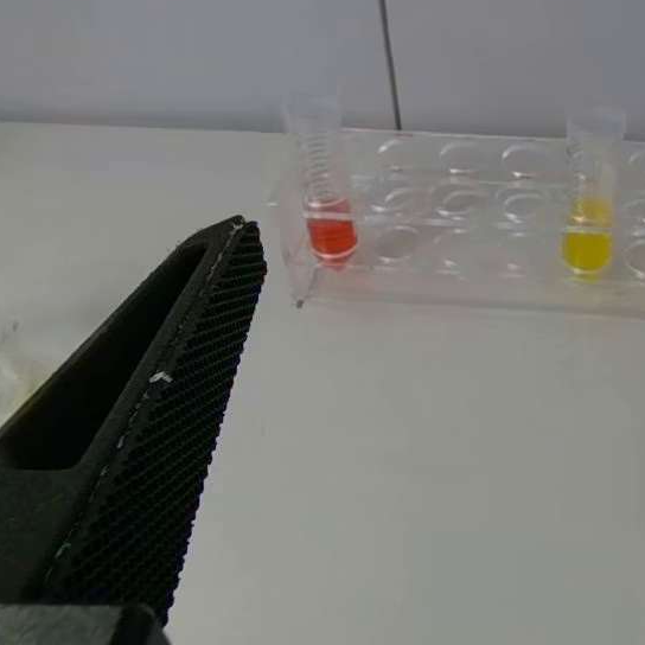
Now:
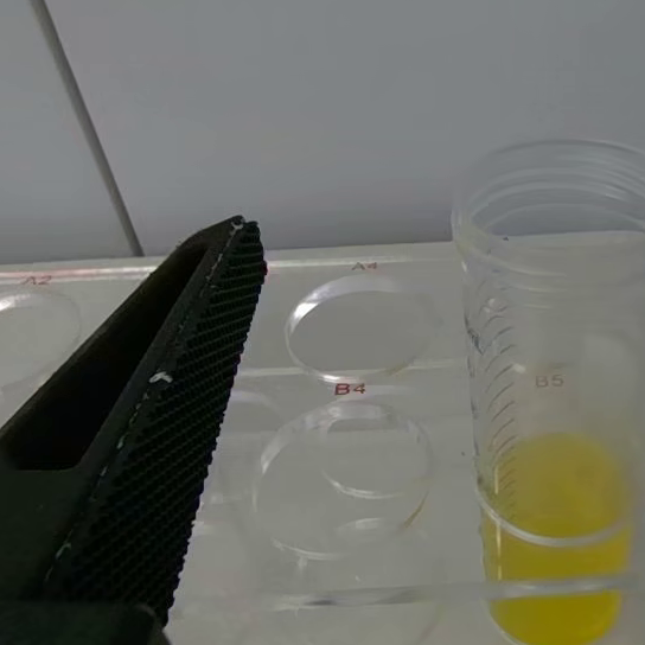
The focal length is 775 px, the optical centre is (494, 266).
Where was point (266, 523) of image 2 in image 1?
[478, 239]
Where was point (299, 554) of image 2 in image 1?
[492, 249]
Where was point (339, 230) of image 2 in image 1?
[504, 132]
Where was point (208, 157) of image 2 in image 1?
[445, 88]
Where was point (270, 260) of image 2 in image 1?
[471, 143]
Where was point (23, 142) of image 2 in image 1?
[359, 74]
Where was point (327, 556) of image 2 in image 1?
[503, 251]
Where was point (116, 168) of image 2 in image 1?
[400, 90]
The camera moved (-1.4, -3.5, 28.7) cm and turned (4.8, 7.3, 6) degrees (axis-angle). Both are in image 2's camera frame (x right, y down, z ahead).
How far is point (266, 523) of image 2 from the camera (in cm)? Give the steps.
Match in image 1: (478, 239)
Lens distortion: small
Without the rotation = (478, 239) rotated by (-4.8, -7.3, -6) degrees = (379, 311)
Shift in y = 311 - 523 = -212 px
Pixels from centre = 311 - 266 = 45 px
Depth = (focal length * move down - pixels from centre * move ahead) / shift = (775 * (-3.5) - 45 * 28.7) / (-212) = (-2712.5 - 1291.5) / (-212) = -4004 / (-212) = 18.9 cm
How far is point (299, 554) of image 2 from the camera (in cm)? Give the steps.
Match in image 1: (492, 249)
Lens distortion: small
Without the rotation = (492, 249) rotated by (-4.8, -7.3, -6) degrees = (394, 320)
Shift in y = 320 - 554 = -234 px
Pixels from centre = 320 - 266 = 54 px
Depth = (focal length * move down - pixels from centre * move ahead) / shift = (775 * (-3.5) - 54 * 28.7) / (-234) = (-2712.5 - 1549.8) / (-234) = -4262.3 / (-234) = 18.2 cm
